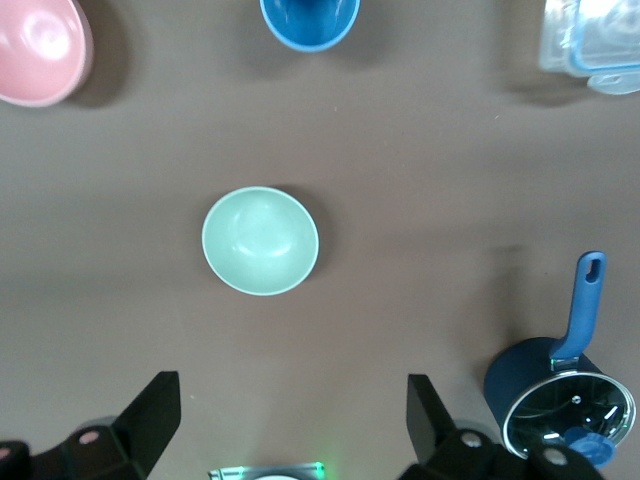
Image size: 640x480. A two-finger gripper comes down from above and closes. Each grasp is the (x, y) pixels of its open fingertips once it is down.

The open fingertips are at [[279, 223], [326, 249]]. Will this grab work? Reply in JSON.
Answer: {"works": true}

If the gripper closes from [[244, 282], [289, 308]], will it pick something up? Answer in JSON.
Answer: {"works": false, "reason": "finger_hits_object"}

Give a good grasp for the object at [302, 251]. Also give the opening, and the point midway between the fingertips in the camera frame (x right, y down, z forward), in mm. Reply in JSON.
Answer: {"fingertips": [[287, 244], [322, 257]], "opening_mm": 47, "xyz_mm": [-22, 12, 486]}

